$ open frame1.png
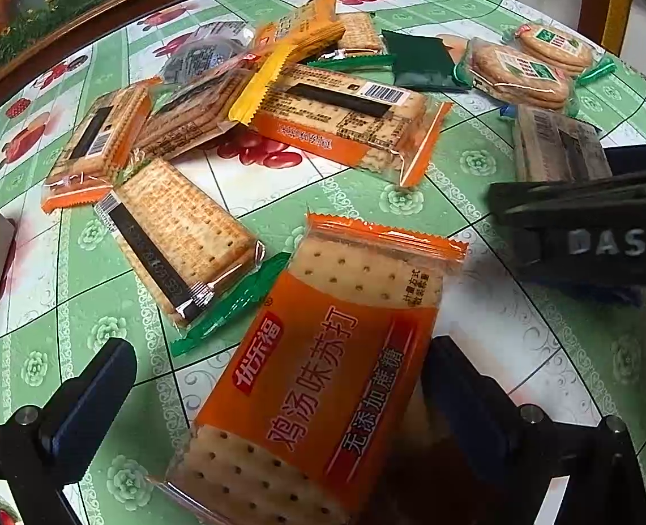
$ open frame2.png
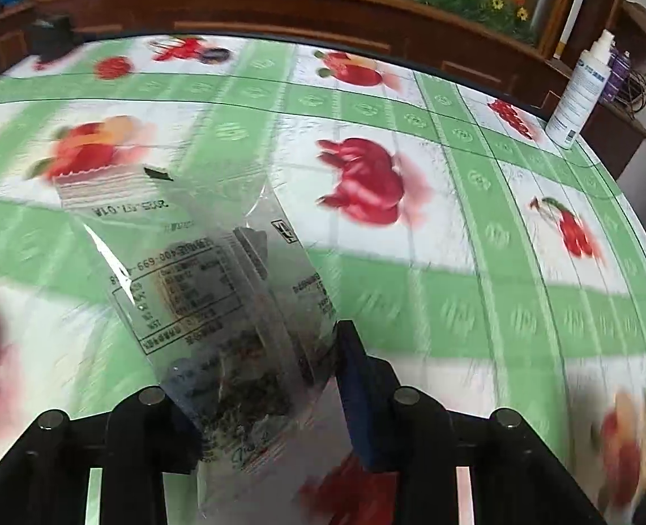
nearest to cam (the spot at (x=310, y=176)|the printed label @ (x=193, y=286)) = The printed label @ (x=193, y=286)
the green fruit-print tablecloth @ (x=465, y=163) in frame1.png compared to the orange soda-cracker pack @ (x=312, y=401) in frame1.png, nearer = The orange soda-cracker pack
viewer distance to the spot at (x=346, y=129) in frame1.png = 15.5 centimeters
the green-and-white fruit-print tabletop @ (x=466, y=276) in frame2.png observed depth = 19.9 centimeters
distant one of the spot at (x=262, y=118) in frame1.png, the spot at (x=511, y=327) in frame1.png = The spot at (x=262, y=118) in frame1.png
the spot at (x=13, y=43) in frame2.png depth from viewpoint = 64.6 centimeters
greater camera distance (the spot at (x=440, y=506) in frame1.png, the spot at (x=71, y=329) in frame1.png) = The spot at (x=71, y=329) in frame1.png
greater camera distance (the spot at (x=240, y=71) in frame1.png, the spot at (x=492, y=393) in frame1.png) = The spot at (x=240, y=71) in frame1.png
